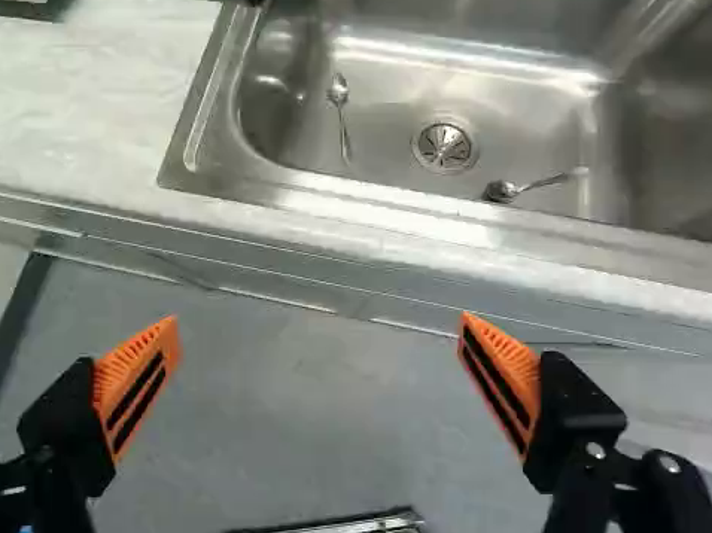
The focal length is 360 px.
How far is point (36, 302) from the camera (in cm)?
122.4
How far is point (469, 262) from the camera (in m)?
0.31
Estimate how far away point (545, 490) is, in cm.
11.4
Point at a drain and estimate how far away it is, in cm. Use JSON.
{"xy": [443, 146], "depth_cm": 59.1}
